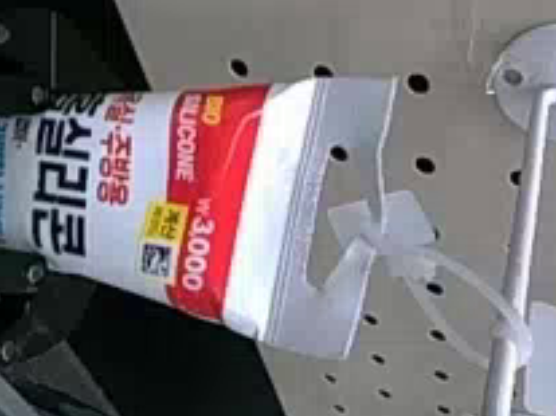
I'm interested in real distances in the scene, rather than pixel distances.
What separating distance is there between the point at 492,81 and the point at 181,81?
10.4 centimetres

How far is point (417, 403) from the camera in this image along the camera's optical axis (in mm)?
276

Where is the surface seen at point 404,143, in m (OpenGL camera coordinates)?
(0.038, 0.020, -0.172)

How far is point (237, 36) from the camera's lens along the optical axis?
17.5 centimetres

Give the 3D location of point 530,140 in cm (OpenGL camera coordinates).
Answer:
(5.6, 1.5, -12.2)

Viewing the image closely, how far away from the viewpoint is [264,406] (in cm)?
42.6

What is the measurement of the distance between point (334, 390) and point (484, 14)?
0.727 feet

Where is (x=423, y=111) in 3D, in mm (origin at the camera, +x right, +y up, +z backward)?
(42, 28, -161)

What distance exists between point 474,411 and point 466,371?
0.104 ft

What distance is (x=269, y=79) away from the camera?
0.180 meters

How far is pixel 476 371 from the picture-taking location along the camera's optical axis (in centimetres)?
23.6

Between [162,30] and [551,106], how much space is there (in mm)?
121

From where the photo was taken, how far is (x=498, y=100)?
0.483 feet

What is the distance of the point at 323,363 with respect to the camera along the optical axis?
0.289m

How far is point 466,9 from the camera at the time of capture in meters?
0.135

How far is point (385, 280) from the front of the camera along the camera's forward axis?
0.222 meters
